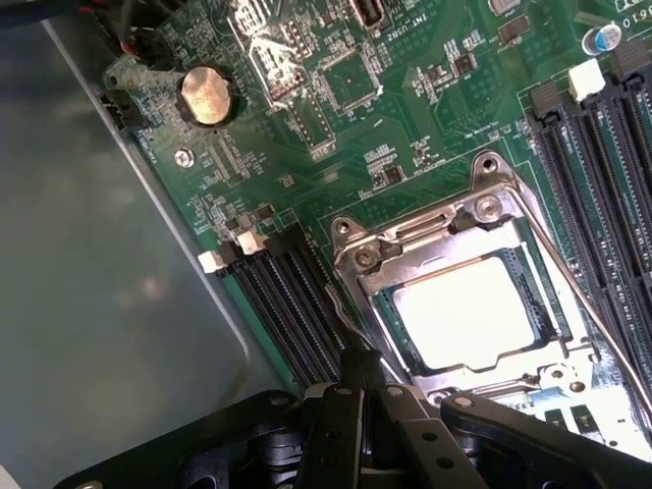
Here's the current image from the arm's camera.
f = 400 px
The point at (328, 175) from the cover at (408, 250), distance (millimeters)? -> roughly 40 millimeters
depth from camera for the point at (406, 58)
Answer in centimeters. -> The depth is 12.7 centimeters.
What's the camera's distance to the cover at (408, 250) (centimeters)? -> About 14.4 centimeters from the camera.
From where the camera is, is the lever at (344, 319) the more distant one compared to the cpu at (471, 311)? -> Yes
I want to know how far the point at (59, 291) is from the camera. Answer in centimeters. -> The point at (59, 291) sits about 11.7 centimeters away.
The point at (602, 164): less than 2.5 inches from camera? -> No
